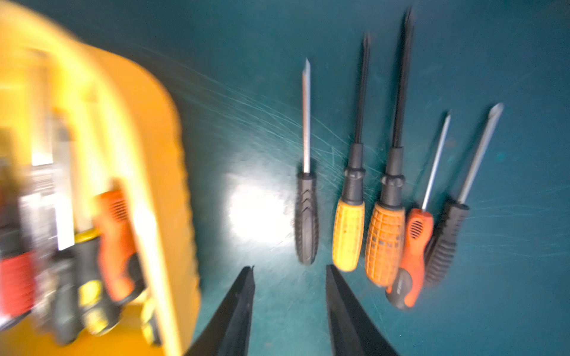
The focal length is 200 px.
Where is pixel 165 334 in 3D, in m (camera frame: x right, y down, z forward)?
(-0.068, 0.087, 0.114)

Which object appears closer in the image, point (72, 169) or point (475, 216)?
point (72, 169)

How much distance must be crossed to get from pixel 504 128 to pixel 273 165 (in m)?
0.177

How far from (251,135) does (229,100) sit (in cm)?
2.7

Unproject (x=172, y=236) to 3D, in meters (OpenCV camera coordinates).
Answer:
(-0.067, 0.036, 0.121)

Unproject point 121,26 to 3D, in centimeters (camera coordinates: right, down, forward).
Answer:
(-10.0, -8.3, 12.2)

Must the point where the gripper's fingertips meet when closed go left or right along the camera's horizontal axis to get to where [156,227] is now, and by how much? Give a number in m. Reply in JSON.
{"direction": "left", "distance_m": 0.064}

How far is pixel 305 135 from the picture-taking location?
14.4 cm

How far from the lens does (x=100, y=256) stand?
0.155 metres

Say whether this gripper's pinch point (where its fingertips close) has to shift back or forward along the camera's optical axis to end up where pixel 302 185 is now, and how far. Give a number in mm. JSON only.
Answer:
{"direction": "forward", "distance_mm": 48}

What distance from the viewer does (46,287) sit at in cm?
15.5

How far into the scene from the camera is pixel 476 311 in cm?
20.7

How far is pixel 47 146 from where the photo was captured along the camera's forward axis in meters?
0.136

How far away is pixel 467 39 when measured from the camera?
0.431 ft

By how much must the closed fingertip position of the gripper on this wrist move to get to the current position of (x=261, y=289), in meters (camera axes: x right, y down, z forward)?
(-0.022, 0.054, 0.095)

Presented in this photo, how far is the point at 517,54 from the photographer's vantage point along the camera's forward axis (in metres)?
0.135

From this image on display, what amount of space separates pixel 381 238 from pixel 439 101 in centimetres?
10.2

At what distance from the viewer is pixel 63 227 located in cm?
15.3

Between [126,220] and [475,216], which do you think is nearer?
[126,220]

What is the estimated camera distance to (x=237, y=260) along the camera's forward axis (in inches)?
7.01

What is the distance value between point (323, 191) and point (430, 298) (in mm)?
160

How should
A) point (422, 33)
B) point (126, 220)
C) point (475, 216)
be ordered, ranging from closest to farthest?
point (422, 33) → point (126, 220) → point (475, 216)

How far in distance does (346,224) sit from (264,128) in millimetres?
89

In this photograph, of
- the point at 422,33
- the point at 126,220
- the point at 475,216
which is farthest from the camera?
the point at 475,216

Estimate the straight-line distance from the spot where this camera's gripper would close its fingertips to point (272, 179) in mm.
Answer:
76

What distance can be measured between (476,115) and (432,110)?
33 mm
